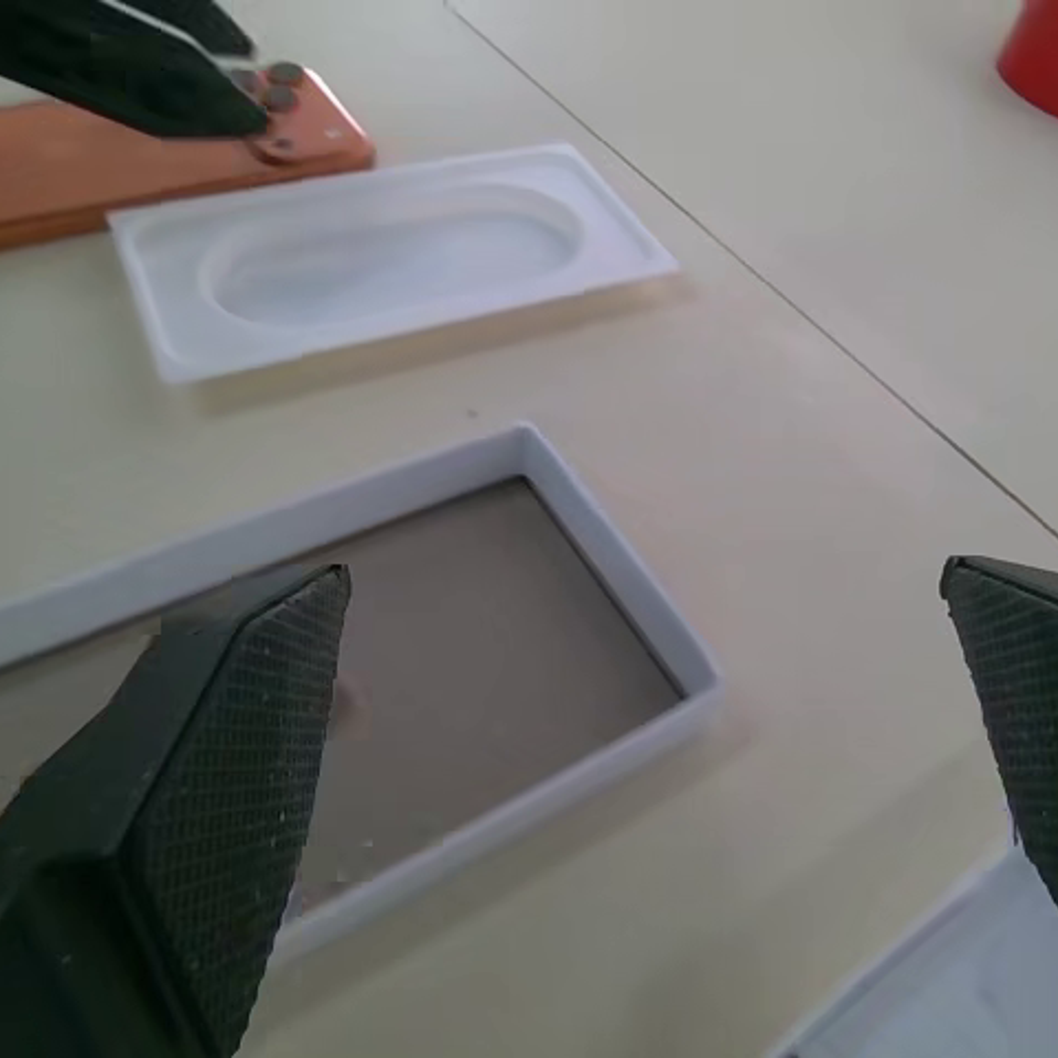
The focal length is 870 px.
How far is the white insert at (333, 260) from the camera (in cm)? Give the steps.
Actual size ~ 18.5 cm
Edges: (135, 300), (623, 203)
Size in pixels = sqrt((623 - 135)**2 + (300 - 203)**2) = 498 px
Depth = focal length * actual size / size in pixels = 870 * 18.5 / 498 = 32.3 cm
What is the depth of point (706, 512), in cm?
25.4
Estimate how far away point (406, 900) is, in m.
0.176
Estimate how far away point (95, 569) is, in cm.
20.9
